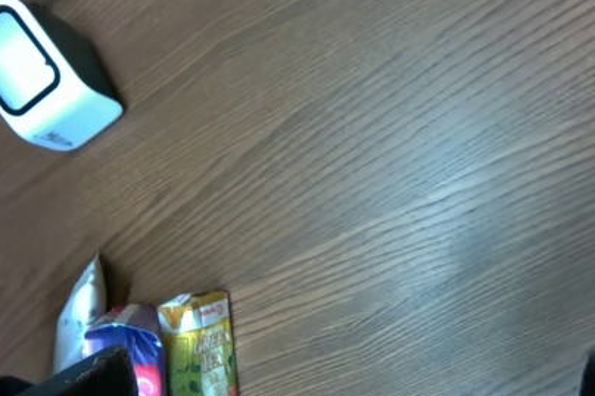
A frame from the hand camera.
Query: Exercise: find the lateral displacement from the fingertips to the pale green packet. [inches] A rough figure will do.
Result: 5 left
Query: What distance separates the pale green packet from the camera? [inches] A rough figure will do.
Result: 16
